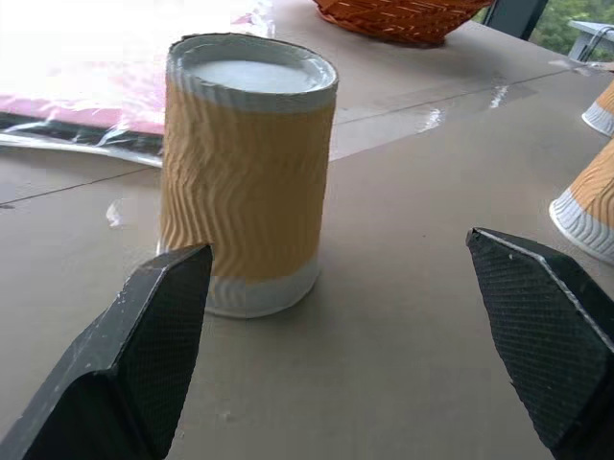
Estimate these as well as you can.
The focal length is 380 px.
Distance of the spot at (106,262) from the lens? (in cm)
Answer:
Somewhere near 15.2 cm.
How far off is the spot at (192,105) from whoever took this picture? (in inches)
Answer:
4.2 in or so.
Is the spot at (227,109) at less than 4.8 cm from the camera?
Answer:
Nope.
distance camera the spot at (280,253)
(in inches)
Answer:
About 5.3 in from the camera.
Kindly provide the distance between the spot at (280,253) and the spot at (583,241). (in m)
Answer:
I'd say 0.195 m.
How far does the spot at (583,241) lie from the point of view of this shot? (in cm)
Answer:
22.3 cm.
